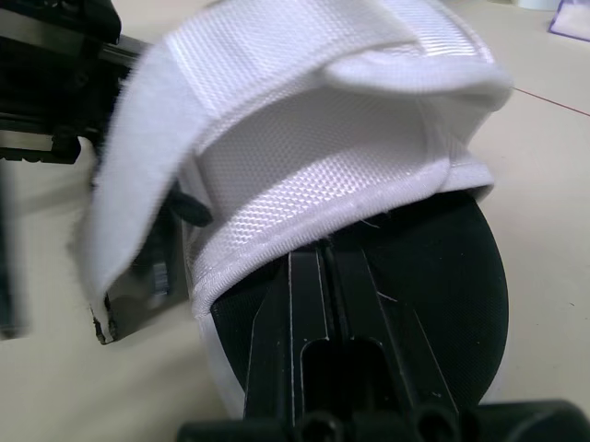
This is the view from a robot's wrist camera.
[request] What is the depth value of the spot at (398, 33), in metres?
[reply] 0.074 metres
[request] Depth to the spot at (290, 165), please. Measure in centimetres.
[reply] 9.6 centimetres
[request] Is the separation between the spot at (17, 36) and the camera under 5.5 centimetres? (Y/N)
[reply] N
